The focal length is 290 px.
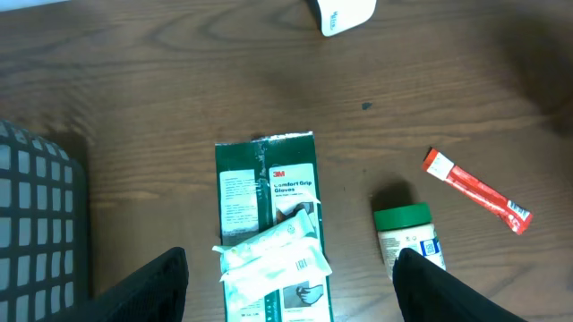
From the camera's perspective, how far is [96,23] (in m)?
0.463

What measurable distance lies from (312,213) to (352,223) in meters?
0.057

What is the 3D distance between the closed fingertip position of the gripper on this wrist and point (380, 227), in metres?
0.285

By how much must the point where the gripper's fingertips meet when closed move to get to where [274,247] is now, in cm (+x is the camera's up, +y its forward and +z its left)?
(-7.0, 25.6, 1.7)

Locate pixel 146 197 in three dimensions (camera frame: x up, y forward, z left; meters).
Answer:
(-0.050, 0.403, 0.198)

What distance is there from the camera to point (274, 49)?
446mm

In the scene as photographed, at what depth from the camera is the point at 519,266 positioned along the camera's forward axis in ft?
1.235

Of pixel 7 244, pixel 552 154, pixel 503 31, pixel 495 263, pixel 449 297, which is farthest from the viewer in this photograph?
pixel 503 31

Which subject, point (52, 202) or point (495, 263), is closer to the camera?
point (52, 202)

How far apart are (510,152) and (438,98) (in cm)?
12.5

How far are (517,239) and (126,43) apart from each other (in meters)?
0.634

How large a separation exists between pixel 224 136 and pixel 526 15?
505mm

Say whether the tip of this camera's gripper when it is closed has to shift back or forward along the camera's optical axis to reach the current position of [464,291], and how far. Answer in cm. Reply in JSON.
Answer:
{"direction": "back", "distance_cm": 3.0}

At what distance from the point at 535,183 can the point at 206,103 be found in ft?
1.573

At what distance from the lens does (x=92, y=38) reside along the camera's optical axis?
458mm

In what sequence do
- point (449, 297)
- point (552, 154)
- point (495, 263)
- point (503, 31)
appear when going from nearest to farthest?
point (449, 297), point (495, 263), point (552, 154), point (503, 31)

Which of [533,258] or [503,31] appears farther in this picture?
[503,31]

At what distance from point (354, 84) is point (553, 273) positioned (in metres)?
0.362

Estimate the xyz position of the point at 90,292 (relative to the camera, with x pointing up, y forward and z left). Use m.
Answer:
(-0.172, 0.379, 0.261)

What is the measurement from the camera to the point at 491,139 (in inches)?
16.20

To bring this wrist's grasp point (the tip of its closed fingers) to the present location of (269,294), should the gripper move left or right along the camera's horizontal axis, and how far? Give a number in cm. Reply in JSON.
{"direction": "left", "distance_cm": 2.4}

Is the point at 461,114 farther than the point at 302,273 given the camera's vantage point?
Yes

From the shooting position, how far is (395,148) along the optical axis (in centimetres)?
41.2

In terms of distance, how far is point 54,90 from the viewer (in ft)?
1.442

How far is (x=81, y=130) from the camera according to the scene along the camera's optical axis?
0.425 metres

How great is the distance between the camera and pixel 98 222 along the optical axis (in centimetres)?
39.7

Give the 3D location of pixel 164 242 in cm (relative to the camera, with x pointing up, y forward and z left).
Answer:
(-11.0, 39.0, 16.8)
